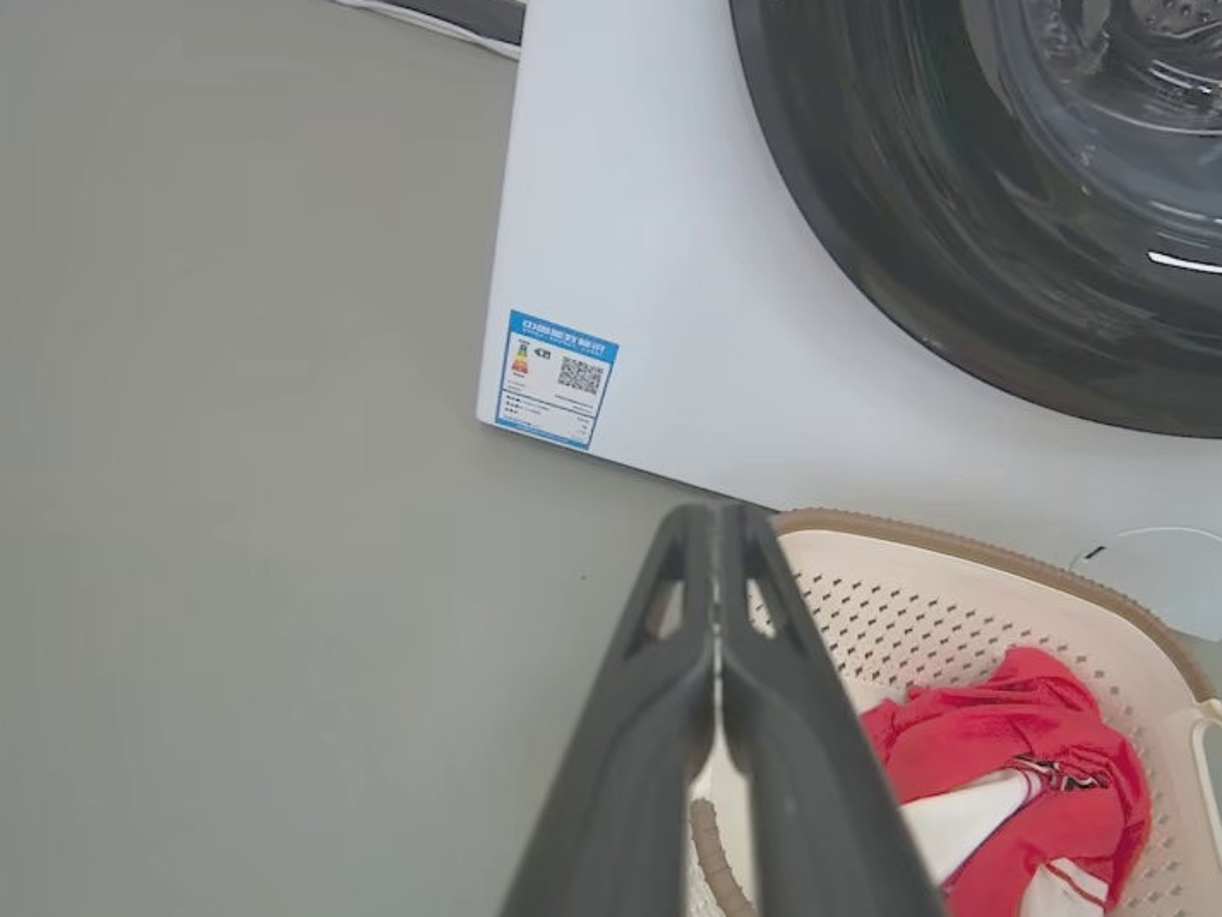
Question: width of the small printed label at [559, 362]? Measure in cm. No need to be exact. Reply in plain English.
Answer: The estimated width of the small printed label at [559, 362] is 7 cm.

